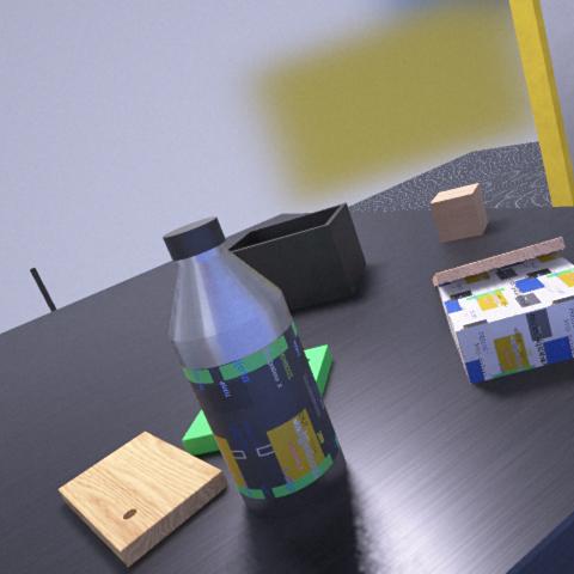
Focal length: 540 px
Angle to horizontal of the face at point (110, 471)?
0°
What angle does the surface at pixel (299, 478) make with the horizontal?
90°
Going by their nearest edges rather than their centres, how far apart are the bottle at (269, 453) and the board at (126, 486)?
15mm
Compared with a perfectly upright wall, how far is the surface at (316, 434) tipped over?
0°
